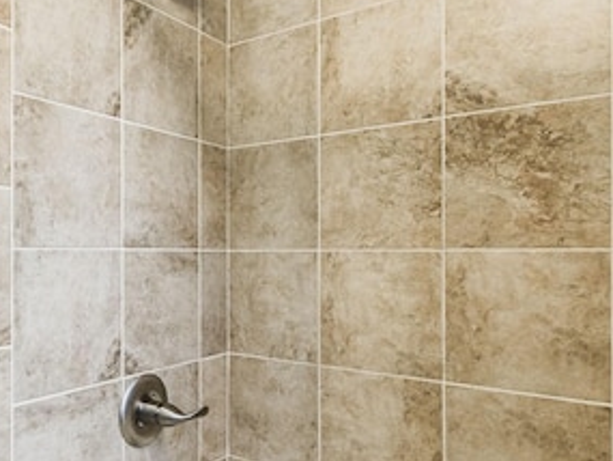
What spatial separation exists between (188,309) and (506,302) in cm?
75

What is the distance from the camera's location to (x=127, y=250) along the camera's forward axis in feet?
4.22

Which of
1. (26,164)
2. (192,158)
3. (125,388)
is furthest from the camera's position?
(192,158)

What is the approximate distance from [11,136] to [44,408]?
1.82 ft

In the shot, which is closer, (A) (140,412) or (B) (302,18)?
(A) (140,412)

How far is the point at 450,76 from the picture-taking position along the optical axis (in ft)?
4.54

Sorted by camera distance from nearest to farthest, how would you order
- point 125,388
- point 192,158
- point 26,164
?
point 26,164 → point 125,388 → point 192,158

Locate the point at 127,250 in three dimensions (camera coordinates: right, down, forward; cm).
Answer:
(-43, 5, 129)

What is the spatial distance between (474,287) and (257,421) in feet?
2.28

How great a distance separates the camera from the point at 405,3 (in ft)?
4.71

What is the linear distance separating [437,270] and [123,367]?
0.76 m

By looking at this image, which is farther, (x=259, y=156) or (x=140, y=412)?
(x=259, y=156)

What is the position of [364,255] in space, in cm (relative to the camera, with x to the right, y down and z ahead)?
(12, 6, 146)

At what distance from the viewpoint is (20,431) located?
39.4 inches

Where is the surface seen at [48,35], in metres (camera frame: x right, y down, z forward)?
(-0.54, -0.41, 1.10)

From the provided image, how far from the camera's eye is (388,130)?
144 cm

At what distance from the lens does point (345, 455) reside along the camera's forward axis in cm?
147

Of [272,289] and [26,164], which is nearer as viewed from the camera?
[26,164]

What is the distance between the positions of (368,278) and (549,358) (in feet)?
1.32

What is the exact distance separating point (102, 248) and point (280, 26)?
2.63 ft

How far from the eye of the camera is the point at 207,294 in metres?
1.56

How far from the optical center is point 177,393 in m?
1.43

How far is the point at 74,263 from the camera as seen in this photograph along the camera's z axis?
1137 millimetres
